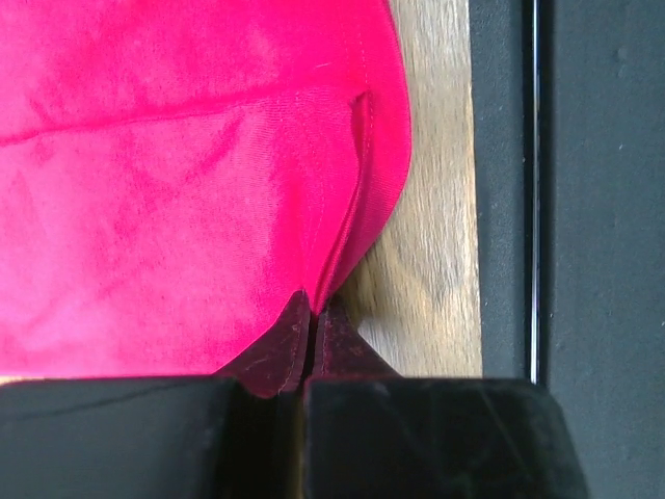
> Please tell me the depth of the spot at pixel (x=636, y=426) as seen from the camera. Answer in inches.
5.9 in
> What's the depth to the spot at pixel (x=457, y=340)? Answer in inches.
5.9 in
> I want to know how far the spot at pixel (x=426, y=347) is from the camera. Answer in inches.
6.0 in
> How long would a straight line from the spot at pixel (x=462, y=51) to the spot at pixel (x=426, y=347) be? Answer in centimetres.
10.0 cm
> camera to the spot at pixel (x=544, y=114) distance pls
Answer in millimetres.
123 mm
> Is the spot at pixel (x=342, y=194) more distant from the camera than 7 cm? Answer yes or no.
Yes
